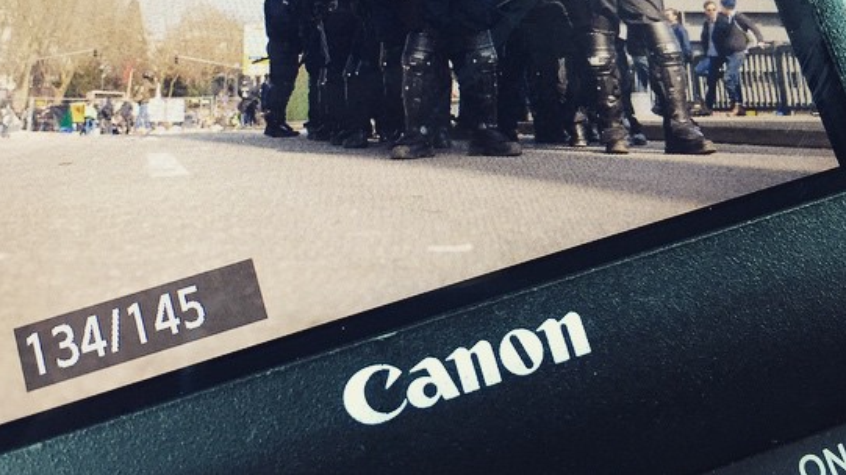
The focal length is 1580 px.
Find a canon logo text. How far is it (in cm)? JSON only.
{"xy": [460, 371], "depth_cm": 11.4}
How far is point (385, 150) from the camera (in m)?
0.118
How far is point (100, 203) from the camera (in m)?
0.115
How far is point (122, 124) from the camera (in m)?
0.117
